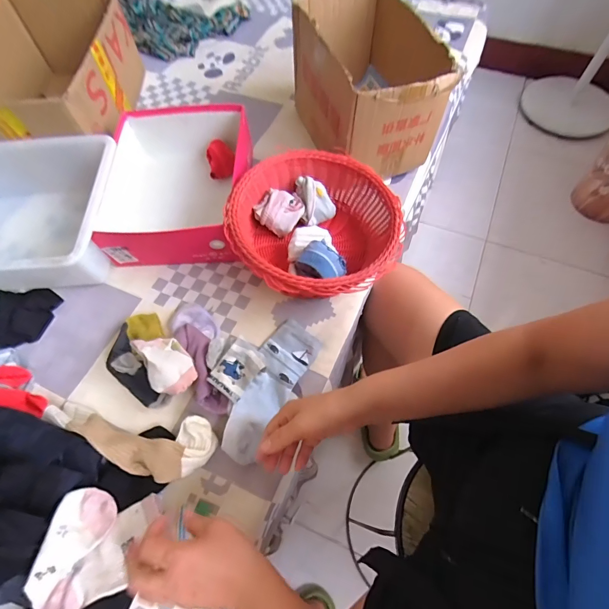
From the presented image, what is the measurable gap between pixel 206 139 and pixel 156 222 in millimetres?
206

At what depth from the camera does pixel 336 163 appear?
0.644 metres

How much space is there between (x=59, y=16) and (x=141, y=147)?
0.408m

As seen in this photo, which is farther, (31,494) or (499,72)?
(499,72)

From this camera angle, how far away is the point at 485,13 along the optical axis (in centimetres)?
109.6

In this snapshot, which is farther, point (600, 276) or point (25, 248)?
point (600, 276)

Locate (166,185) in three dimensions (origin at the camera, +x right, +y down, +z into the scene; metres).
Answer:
(-0.295, -0.253, 0.774)

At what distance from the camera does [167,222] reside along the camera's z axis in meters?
0.798

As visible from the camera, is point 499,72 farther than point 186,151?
Yes

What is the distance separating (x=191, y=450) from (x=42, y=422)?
0.681ft

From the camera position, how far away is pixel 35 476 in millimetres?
434

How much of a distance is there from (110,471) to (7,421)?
5.50 inches

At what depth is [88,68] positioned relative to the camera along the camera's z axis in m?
0.671

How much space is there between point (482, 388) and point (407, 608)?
9.91 inches

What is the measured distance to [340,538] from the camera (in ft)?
2.742

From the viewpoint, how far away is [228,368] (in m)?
0.526

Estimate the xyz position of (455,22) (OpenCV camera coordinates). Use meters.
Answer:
(0.449, -0.838, 1.079)

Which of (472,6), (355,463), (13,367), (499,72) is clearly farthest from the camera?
(499,72)

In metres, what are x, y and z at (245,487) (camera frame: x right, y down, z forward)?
(-0.080, 0.247, 0.492)

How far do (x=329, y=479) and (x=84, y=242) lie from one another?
0.738 m

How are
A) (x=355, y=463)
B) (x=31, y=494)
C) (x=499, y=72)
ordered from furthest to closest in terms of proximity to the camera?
(x=499, y=72) → (x=355, y=463) → (x=31, y=494)

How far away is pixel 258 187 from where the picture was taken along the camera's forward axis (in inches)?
25.24

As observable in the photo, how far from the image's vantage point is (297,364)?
55.6 cm
